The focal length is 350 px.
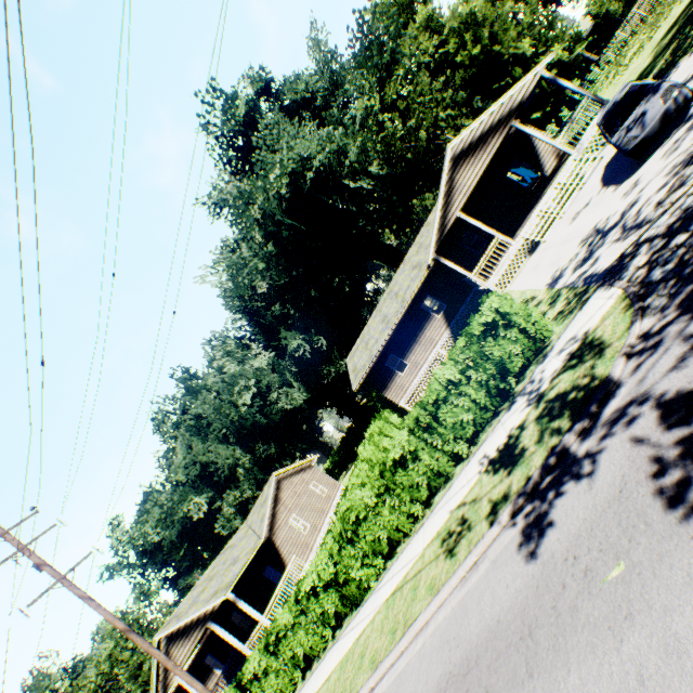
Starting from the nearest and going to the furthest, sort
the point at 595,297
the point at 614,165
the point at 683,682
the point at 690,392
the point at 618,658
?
1. the point at 683,682
2. the point at 618,658
3. the point at 690,392
4. the point at 595,297
5. the point at 614,165

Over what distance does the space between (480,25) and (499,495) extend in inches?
1904

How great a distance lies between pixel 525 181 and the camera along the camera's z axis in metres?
28.8

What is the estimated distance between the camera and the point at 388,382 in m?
26.3

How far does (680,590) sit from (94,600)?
595 inches

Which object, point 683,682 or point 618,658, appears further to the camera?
point 618,658

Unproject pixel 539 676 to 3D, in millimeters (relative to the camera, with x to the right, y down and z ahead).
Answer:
(2434, 4152, 4363)

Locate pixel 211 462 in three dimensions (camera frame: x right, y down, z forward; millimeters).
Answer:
(-24389, 21059, 62688)

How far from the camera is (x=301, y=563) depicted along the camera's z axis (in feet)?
77.0

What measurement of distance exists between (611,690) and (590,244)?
1153 centimetres

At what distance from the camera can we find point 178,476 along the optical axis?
227 feet

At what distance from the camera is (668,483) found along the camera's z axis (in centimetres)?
423

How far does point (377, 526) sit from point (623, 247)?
10905 mm

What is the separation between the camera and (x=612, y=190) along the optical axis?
12266 millimetres

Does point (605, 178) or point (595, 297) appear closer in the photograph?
point (595, 297)

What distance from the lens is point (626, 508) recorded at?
4.58 m

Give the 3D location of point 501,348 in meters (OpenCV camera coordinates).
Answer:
(4.47, 0.05, 9.96)

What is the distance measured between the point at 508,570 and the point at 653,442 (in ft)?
10.5

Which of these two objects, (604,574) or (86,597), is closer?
(604,574)

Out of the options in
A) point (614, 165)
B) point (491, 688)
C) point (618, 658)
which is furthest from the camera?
point (614, 165)

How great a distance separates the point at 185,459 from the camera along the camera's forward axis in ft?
208

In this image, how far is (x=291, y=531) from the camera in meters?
25.4

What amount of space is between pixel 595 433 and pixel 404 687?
6.25m
